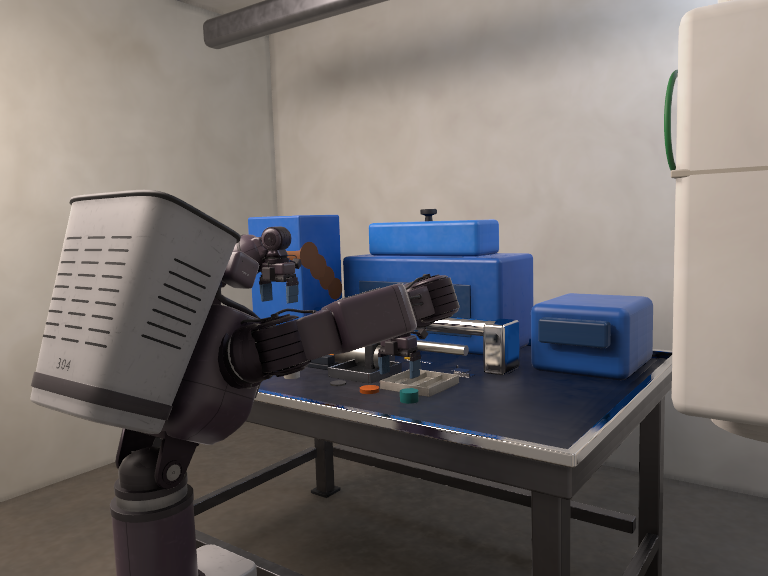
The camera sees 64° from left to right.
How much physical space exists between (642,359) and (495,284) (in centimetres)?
55.5

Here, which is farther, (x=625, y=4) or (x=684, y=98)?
(x=625, y=4)

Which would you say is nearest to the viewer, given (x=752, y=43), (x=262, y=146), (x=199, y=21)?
(x=752, y=43)

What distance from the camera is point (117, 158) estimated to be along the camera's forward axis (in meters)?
3.604

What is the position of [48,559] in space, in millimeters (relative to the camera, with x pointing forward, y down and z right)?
(2599, 1139, -1408)

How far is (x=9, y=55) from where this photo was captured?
3.116m

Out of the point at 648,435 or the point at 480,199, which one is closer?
the point at 648,435

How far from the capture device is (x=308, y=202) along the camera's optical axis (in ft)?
14.629

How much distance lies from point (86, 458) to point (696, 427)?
10.801 ft

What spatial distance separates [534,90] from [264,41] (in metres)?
2.128

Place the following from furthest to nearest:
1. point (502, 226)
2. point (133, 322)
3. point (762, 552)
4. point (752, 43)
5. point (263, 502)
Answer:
point (502, 226) > point (263, 502) > point (762, 552) > point (752, 43) > point (133, 322)

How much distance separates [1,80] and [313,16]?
1598 millimetres

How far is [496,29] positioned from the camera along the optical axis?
3.487 meters

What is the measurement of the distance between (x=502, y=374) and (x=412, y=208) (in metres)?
2.079

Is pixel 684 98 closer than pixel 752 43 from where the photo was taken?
No

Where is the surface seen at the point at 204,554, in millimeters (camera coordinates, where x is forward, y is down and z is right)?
(1465, 630, -425)

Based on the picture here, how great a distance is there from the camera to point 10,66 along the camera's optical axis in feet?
10.242

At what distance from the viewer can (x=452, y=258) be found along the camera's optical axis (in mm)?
2366

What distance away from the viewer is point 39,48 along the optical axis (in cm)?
323.1

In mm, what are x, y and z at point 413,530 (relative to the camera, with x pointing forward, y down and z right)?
(2745, 1075, 131)

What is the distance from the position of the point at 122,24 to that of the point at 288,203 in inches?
61.52

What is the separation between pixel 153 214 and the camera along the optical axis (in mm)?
1099

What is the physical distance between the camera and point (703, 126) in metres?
1.460
